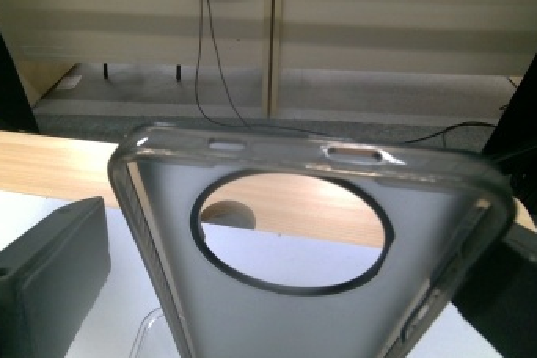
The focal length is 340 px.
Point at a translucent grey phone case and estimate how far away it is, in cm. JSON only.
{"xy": [256, 325], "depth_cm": 10.9}
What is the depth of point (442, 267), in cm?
7.2
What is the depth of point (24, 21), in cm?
134.7
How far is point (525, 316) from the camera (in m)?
0.068
